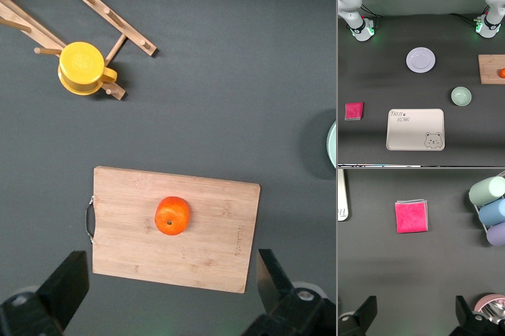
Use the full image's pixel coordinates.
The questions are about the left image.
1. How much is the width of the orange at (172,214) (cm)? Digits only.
7
